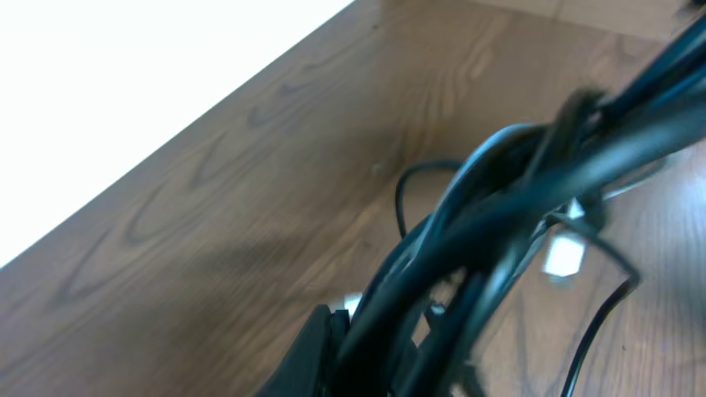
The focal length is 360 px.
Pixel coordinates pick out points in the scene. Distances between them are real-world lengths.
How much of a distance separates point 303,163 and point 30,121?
31.4 cm

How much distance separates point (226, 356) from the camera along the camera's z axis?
356 mm

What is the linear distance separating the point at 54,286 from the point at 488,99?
25.38 inches

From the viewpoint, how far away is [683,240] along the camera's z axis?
0.41 metres

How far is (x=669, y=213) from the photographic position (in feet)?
1.43

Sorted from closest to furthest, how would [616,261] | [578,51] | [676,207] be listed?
[616,261]
[676,207]
[578,51]

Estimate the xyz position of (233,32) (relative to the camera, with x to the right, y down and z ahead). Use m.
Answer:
(-0.197, -0.268, 0.574)

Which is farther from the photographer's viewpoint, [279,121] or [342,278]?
[279,121]

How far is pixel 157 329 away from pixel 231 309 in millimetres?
78

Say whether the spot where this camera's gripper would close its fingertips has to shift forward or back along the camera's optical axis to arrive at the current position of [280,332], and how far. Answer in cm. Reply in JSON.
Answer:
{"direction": "forward", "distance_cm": 27.3}

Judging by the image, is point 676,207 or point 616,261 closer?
point 616,261

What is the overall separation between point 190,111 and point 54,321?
1.094ft

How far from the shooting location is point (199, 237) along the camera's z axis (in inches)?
17.45

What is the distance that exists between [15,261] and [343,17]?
2.280 feet

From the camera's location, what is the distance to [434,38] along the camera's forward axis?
70.4 cm

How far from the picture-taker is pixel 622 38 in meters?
0.68

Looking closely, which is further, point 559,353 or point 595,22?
point 595,22

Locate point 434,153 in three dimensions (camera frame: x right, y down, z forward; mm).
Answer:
(112, -64, 513)

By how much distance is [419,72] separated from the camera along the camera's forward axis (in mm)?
636

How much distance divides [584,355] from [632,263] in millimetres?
133

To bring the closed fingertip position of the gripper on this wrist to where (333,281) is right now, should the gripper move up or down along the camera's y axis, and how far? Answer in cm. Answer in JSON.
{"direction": "down", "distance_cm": 5.9}

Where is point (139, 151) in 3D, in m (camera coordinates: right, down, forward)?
(-0.316, -0.069, 0.519)

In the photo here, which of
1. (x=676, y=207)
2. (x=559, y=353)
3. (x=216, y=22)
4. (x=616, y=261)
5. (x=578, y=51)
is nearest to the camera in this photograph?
(x=559, y=353)

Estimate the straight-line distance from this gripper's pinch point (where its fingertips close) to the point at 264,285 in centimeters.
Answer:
32.9

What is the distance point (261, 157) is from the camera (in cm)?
52.4

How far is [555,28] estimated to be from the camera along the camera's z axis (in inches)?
27.83

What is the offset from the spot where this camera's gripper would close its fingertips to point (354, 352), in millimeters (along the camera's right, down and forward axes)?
(1, -3, -23)
